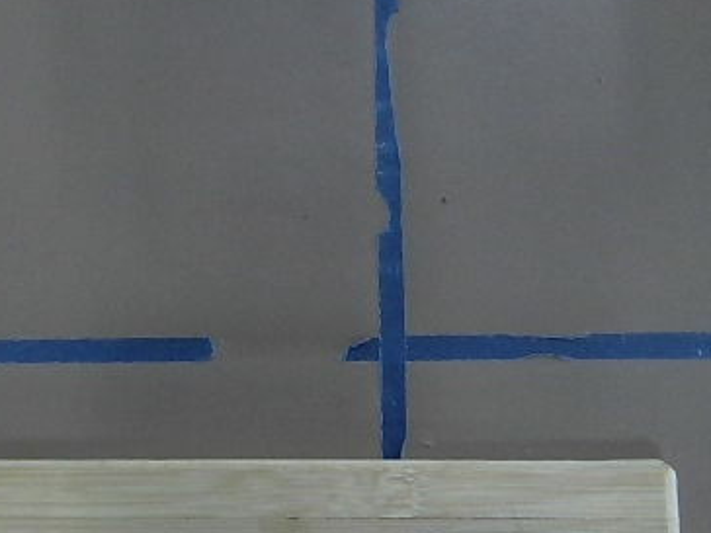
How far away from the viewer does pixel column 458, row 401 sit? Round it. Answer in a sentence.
Pixel column 458, row 401 appears at a camera distance of 35 cm.
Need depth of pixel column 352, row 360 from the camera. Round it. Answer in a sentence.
The distance between the lens and pixel column 352, row 360 is 36 cm.
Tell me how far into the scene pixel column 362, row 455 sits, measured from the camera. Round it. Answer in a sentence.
Pixel column 362, row 455 has a depth from the camera of 36 cm.
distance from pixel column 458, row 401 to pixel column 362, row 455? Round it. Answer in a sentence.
The segment joining pixel column 458, row 401 and pixel column 362, row 455 has a length of 4 cm.
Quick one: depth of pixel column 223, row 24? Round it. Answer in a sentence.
The estimated depth of pixel column 223, row 24 from the camera is 37 cm.
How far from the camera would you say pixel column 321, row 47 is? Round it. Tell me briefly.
The scene depth at pixel column 321, row 47 is 36 cm.
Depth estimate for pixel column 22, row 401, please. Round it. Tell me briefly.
The depth of pixel column 22, row 401 is 37 cm.
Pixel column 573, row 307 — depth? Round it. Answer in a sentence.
From the viewpoint of this photo, pixel column 573, row 307 is 35 cm away.
